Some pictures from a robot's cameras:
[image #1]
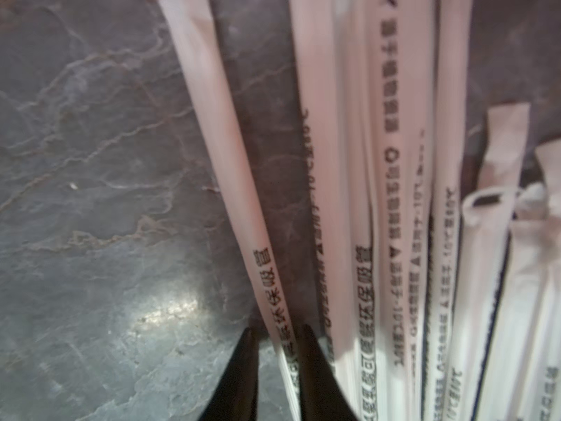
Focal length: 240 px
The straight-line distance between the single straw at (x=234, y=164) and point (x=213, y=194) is 13 millimetres.
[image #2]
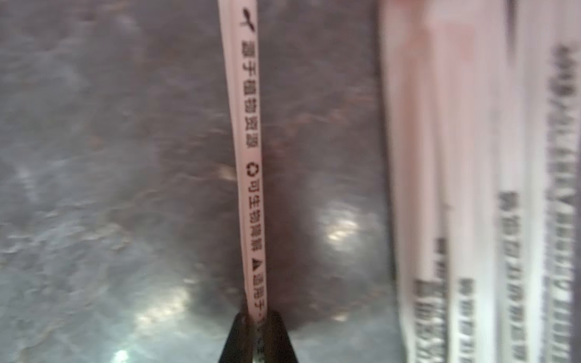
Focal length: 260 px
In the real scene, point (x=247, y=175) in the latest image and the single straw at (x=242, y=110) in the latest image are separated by 19 millimetres, point to point.
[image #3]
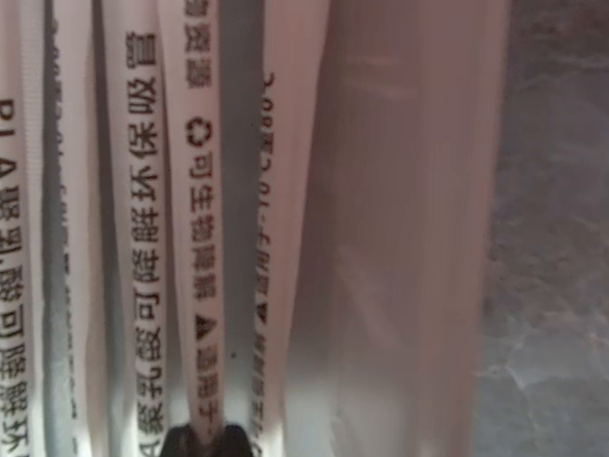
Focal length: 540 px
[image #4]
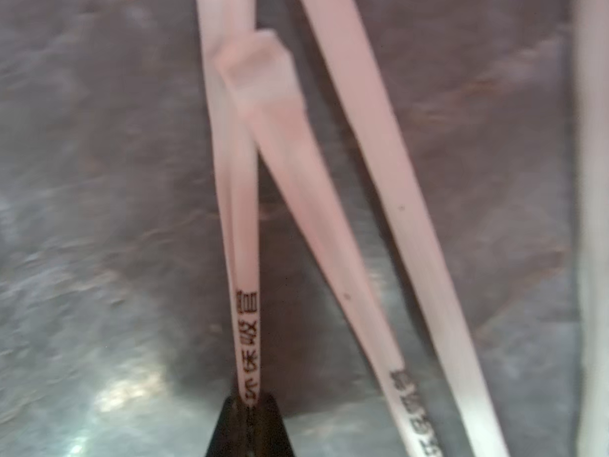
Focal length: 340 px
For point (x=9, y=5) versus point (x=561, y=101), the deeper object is point (x=561, y=101).
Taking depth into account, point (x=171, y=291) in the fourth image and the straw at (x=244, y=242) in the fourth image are 23 millimetres apart.
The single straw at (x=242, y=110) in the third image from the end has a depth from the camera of 78 millimetres.
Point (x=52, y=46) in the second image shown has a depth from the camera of 66 millimetres.
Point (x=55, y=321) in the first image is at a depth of 89 millimetres.
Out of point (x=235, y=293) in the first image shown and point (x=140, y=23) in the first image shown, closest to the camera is point (x=140, y=23) in the first image shown.
